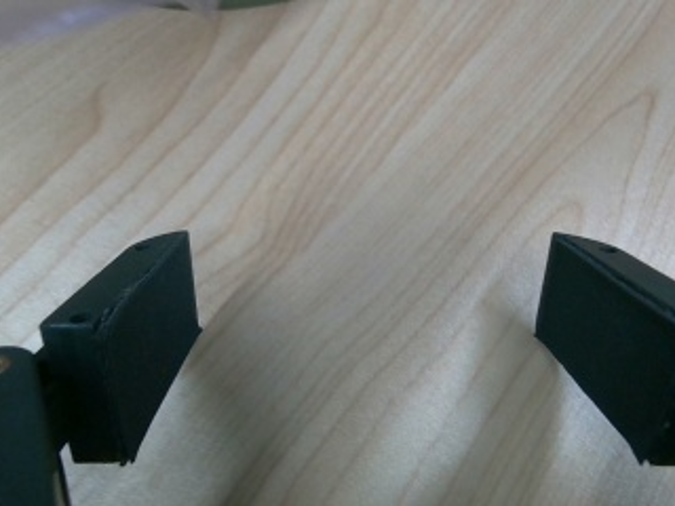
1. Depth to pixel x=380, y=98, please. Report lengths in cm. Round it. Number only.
13
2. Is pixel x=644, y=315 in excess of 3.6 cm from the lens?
Yes
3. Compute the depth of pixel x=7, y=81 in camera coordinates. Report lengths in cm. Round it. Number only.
14
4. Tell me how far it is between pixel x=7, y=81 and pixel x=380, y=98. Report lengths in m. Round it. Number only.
0.12
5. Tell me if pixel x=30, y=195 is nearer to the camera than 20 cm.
Yes
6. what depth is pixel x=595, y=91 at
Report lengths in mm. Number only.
135
